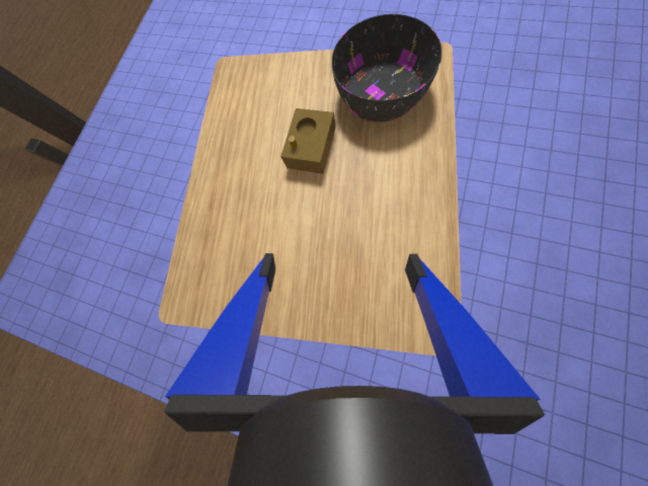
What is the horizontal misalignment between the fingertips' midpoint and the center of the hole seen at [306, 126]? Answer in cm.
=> About 22.5 centimeters.
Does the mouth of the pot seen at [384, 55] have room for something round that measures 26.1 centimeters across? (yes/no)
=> No.
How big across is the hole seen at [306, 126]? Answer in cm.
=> About 2.9 centimeters.
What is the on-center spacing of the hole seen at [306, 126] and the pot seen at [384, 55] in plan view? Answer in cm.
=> About 13.5 centimeters.
